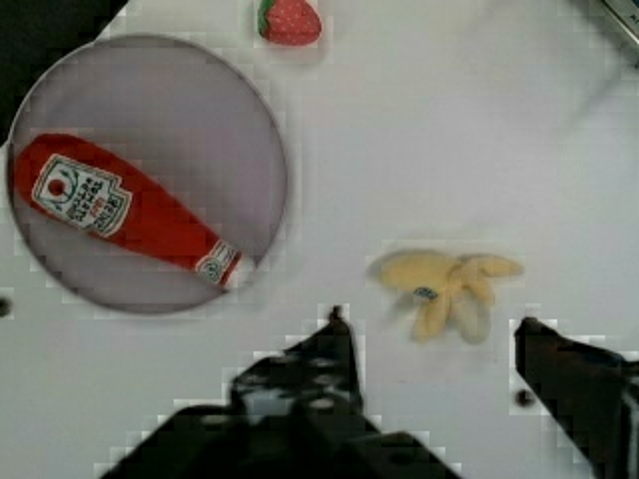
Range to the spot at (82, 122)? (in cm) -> 52.5 cm
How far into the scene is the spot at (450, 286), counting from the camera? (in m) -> 0.575 m
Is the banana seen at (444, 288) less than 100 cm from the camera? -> yes
